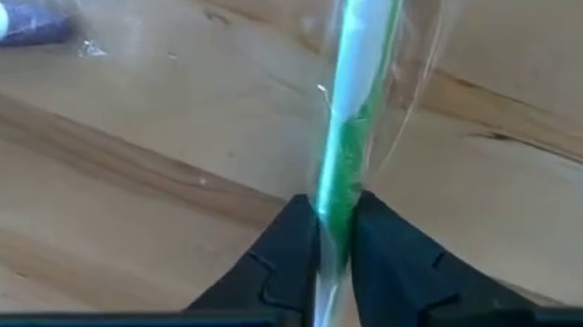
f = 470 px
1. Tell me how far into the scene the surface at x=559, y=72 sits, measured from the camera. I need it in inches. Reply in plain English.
The surface at x=559, y=72 appears at a camera distance of 3.1 inches.
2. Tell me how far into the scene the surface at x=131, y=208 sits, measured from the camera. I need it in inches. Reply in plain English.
The surface at x=131, y=208 appears at a camera distance of 4.4 inches.
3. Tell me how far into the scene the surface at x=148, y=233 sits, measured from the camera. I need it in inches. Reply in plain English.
The surface at x=148, y=233 appears at a camera distance of 4.6 inches.
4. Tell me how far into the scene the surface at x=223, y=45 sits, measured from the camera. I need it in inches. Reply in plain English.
The surface at x=223, y=45 appears at a camera distance of 3.4 inches.
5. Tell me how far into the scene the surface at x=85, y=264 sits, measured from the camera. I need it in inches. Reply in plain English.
The surface at x=85, y=264 appears at a camera distance of 5.0 inches.
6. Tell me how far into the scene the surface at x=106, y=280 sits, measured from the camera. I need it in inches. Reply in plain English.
The surface at x=106, y=280 appears at a camera distance of 5.1 inches.
